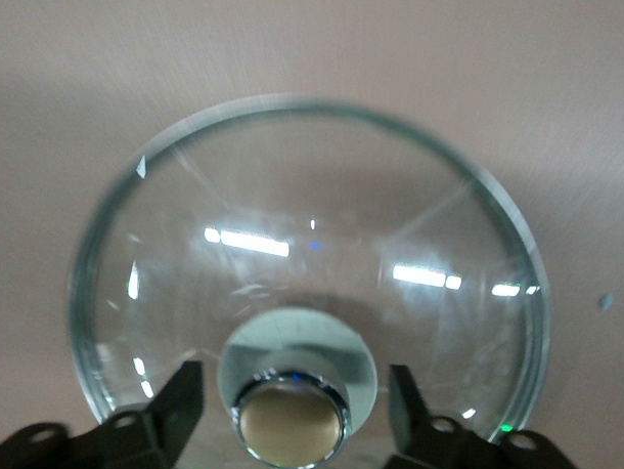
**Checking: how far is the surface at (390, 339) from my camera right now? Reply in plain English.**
Depth: 202 mm.

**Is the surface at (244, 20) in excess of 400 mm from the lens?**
no

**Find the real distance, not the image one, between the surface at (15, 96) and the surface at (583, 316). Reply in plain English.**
Estimated: 295 mm.

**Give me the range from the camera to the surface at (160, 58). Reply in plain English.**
Roughly 182 mm from the viewpoint.

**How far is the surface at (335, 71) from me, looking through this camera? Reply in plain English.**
177 mm, roughly.

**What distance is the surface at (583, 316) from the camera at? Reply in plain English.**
It's roughly 193 mm from the lens.

